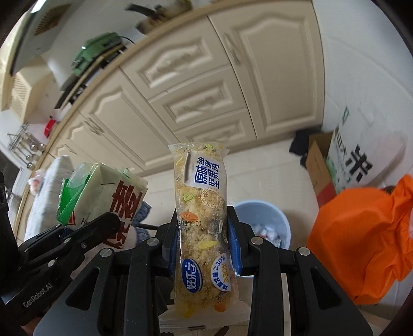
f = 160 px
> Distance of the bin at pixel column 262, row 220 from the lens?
That's 61.9 cm.
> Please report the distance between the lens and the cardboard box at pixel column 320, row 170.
About 53.7 cm.
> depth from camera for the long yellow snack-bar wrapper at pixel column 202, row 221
Approximately 9.6 cm.
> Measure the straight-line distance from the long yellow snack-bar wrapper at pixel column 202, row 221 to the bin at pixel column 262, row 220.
60.8 cm or so.
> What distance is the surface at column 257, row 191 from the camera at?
The depth is 80.9 cm.
